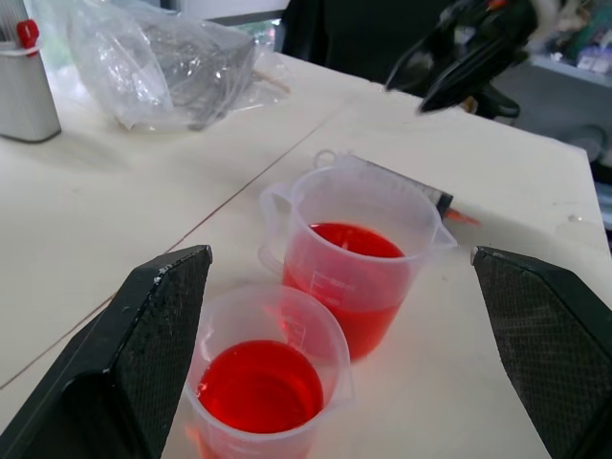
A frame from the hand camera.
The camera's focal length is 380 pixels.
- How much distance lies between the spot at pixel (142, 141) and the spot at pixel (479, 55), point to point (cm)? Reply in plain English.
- The distance separating the spot at pixel (142, 141) and the spot at pixel (479, 55) is roughly 34 centimetres.
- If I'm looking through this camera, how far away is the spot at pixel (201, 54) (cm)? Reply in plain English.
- The camera is separated from the spot at pixel (201, 54) by 43 centimetres.
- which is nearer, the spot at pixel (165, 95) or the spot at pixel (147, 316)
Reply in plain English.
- Of the spot at pixel (165, 95) and the spot at pixel (147, 316), the camera is closer to the spot at pixel (147, 316).
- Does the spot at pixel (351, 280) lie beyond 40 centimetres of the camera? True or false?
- False.
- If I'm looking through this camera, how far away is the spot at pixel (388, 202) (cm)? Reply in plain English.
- Measured from the camera, the spot at pixel (388, 202) is 24 centimetres away.
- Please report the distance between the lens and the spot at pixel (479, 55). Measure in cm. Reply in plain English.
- The depth of the spot at pixel (479, 55) is 24 centimetres.
